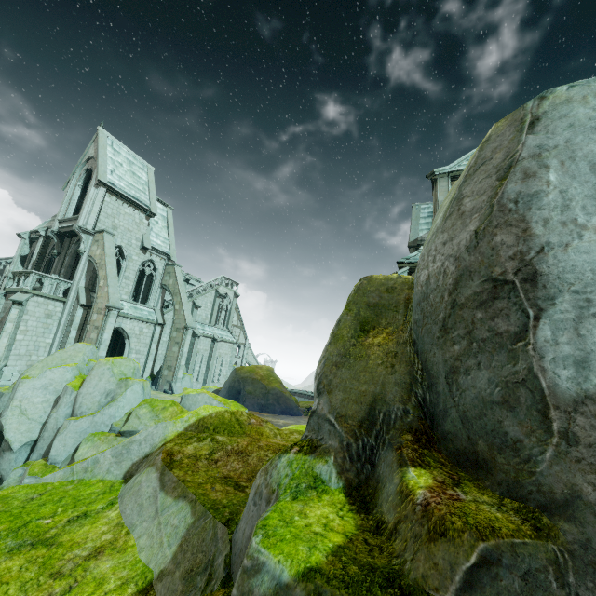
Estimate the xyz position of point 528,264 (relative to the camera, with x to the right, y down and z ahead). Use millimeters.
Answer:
(1272, -182, 1645)

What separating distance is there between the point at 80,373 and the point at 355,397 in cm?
2048

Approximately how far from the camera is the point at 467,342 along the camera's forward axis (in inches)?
73.7

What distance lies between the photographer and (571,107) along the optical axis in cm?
184

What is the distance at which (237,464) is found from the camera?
3842 millimetres

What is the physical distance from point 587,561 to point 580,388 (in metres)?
0.66

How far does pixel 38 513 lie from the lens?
3.37 meters

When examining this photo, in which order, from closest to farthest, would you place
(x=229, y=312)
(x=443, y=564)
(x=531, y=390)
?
1. (x=443, y=564)
2. (x=531, y=390)
3. (x=229, y=312)

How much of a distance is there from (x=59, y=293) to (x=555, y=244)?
27767 millimetres

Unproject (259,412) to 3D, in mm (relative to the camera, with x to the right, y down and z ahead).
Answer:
(-2813, 8302, 21688)

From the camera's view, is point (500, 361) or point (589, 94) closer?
point (500, 361)

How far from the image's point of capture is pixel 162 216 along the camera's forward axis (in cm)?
3112

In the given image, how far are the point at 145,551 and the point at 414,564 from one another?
2815 millimetres

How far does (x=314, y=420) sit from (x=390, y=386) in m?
0.66

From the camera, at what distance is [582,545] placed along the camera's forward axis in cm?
117

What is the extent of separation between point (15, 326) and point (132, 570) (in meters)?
23.8

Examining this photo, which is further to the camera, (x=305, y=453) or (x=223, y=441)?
(x=223, y=441)

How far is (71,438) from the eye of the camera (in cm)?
1401

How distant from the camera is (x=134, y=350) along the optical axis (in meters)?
26.0

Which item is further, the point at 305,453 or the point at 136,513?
the point at 136,513

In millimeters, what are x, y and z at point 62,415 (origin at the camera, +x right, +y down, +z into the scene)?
(-11811, 5917, 14969)

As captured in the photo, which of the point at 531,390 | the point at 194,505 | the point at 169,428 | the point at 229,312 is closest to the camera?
the point at 531,390

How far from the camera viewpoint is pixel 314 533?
1493mm
